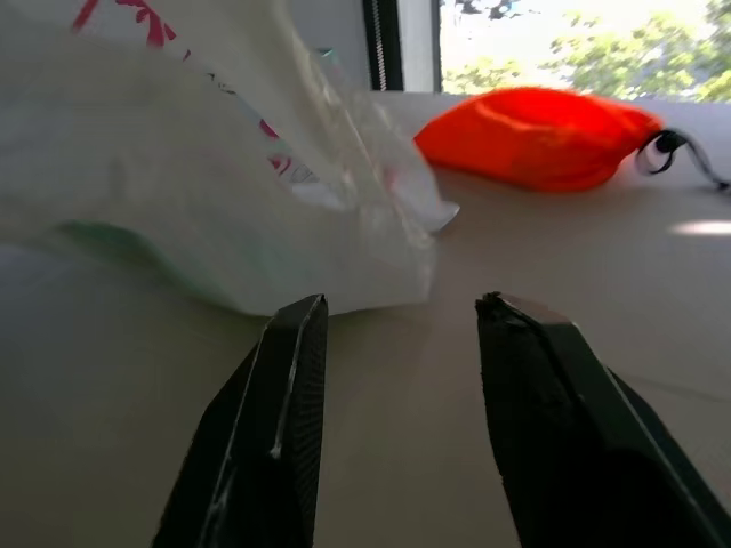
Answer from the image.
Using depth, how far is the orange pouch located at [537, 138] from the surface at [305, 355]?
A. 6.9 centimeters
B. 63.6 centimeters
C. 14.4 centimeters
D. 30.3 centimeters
D
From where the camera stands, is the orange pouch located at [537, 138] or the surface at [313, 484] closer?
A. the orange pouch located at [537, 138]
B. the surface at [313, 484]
B
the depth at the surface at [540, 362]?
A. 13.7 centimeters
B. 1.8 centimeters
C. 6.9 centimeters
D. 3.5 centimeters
C
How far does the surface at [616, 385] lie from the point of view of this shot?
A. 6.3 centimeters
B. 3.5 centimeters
A
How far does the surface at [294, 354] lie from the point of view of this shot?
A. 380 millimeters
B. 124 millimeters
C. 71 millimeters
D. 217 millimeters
C
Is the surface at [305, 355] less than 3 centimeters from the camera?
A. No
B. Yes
A
